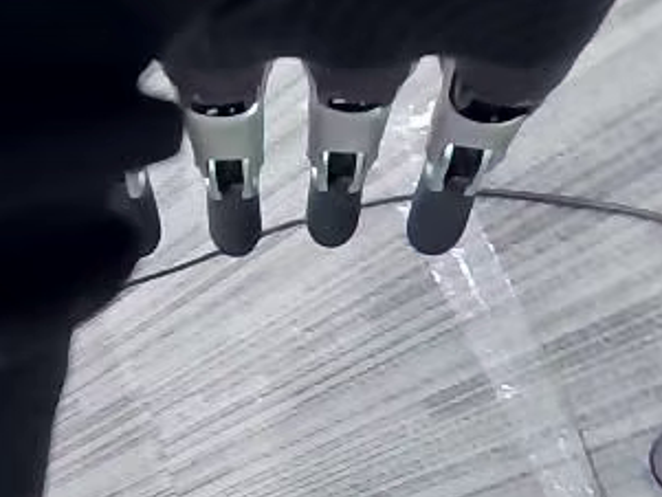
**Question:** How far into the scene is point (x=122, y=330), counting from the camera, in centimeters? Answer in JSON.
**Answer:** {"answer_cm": 78.1}

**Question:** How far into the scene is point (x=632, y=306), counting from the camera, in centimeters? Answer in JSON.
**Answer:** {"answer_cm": 57.2}

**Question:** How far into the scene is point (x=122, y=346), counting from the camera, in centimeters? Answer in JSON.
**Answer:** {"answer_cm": 77.7}

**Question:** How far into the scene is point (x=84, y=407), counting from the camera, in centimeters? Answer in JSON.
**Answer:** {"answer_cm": 78.5}

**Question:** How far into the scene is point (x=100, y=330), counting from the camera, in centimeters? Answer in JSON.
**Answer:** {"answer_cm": 79.5}

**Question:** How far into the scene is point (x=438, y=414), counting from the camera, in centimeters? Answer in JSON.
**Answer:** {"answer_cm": 61.1}

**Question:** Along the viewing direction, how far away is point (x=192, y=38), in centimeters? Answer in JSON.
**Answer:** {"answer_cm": 7.0}

